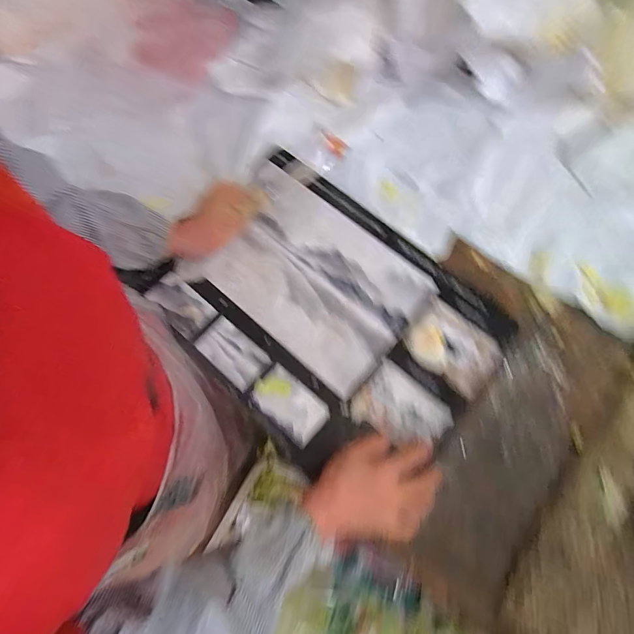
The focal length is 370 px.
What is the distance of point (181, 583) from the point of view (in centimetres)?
30.7

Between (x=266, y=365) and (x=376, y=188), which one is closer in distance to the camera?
(x=266, y=365)

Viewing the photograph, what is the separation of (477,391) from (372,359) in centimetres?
14.8

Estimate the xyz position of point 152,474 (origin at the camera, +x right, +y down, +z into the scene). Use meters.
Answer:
(-0.149, 0.143, 0.331)

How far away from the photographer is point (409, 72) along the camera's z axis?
66.0 cm

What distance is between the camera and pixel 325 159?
2.001 ft

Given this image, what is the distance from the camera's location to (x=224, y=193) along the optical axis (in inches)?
21.32

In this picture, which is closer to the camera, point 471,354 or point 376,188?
point 471,354

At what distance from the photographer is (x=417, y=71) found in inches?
25.97

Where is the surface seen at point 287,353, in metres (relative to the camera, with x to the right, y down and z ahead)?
(-0.040, 0.050, 0.507)

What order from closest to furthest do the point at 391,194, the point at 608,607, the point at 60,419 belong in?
1. the point at 60,419
2. the point at 608,607
3. the point at 391,194

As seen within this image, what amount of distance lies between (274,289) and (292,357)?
0.107 metres

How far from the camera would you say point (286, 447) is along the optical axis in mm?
672

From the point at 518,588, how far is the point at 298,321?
0.412 meters

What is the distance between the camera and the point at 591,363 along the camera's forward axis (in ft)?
1.683

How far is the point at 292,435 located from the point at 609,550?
0.399 meters

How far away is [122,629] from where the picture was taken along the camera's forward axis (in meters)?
0.268

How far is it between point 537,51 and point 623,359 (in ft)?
1.750

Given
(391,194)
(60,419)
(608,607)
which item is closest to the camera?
(60,419)

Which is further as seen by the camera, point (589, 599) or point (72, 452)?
point (589, 599)

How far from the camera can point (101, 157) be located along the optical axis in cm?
58.6

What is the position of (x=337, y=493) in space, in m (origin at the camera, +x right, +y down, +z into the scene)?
(0.024, 0.209, 0.434)

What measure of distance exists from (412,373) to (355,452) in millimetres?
132
